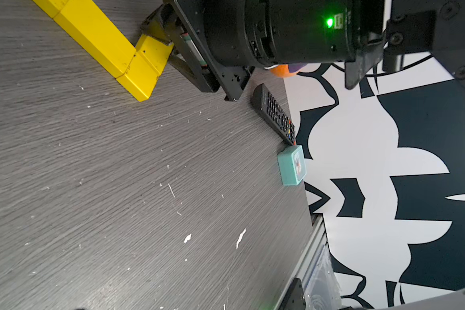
**Question:** which is nearer, the short yellow block at (81, 18) or the black remote control at (267, 107)
(A) the short yellow block (B) the black remote control
**Answer:** A

**Question:** What would you say the width of the short yellow block at (81, 18) is?
(A) 3.3cm (B) 2.0cm
**Answer:** A

